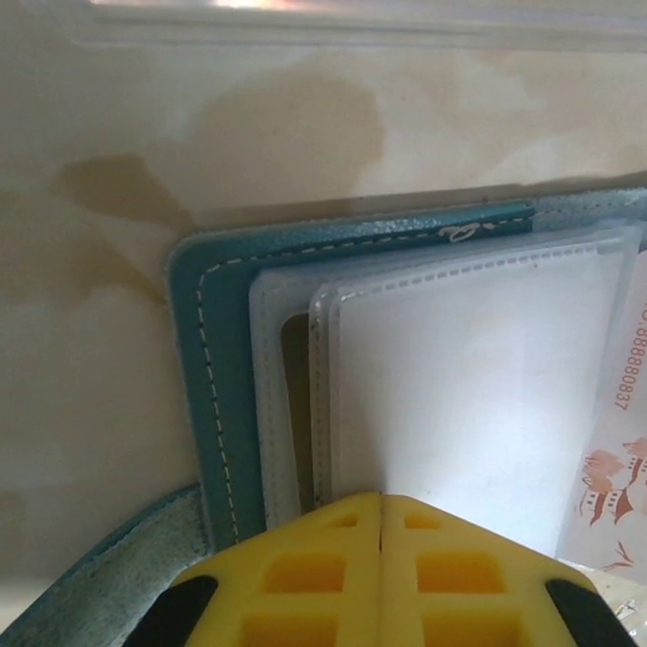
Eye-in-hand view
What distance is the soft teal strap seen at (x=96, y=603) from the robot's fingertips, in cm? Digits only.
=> 4.5
